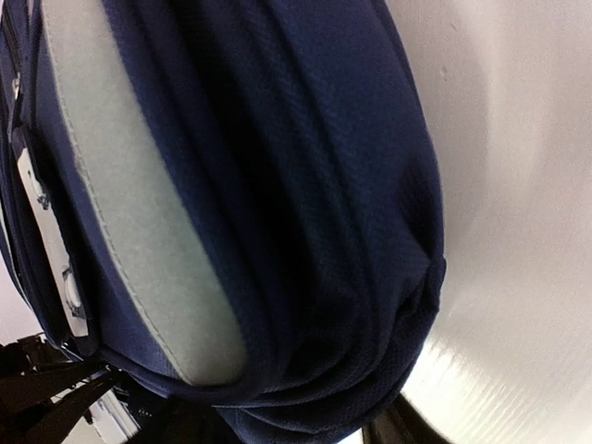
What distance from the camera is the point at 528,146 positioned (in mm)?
75

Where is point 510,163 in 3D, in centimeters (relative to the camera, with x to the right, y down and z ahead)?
(6.7, -1.8, 7.9)

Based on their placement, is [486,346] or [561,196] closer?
[561,196]

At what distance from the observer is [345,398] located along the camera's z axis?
2.82 inches

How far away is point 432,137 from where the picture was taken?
3.70 inches

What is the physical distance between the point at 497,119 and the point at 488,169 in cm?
1.6

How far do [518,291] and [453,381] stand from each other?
0.043 metres

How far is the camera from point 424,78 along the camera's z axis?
9.1cm

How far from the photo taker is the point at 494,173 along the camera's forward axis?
0.273 ft

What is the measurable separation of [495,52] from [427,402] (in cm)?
13.0

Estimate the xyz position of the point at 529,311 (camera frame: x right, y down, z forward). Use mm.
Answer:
(78, 29, 80)

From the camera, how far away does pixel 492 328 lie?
8.9 centimetres

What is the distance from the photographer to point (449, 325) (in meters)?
0.099

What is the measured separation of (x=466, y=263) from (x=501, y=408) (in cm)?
6.1

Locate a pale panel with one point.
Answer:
(129,212)

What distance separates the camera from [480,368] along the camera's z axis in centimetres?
9.3

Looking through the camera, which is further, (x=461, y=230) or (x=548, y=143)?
(x=461, y=230)
